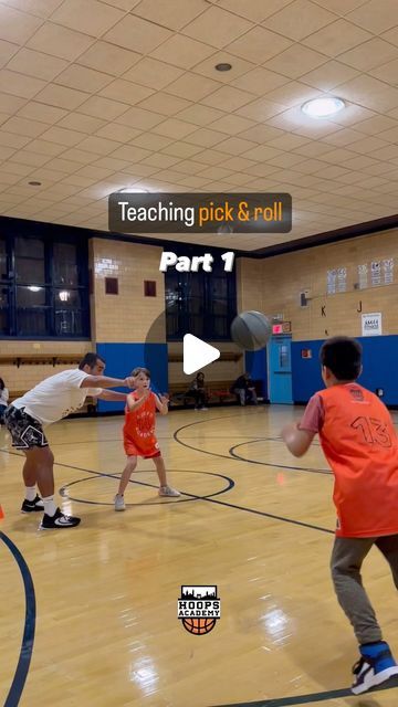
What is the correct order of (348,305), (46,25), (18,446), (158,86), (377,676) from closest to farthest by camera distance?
(377,676) < (18,446) < (46,25) < (158,86) < (348,305)

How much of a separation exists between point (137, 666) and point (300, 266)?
53.5 ft

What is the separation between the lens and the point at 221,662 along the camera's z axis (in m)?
2.55

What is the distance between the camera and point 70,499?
18.9ft

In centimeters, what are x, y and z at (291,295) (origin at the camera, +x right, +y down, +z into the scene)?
(288, -181, 1830)

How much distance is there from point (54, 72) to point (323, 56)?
3.18m

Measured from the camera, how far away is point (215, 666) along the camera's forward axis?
8.25 ft

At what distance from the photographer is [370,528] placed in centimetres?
226

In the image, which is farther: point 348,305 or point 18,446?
point 348,305

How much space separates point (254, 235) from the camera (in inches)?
623

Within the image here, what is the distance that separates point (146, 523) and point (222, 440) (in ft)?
17.5

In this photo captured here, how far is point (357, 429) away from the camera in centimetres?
234

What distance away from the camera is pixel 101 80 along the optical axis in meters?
7.21

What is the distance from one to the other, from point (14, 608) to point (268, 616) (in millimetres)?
1380

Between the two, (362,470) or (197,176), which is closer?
(362,470)

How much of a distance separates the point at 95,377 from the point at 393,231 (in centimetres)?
1255

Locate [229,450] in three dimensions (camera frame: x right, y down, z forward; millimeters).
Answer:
(462, 1468, 8906)

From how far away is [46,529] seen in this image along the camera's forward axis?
4.78 meters

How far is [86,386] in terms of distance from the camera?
189 inches

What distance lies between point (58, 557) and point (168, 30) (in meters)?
5.26

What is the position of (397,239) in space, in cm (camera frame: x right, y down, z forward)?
(514, -297, 1521)

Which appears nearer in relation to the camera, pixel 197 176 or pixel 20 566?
pixel 20 566

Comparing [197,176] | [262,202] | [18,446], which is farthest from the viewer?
[262,202]
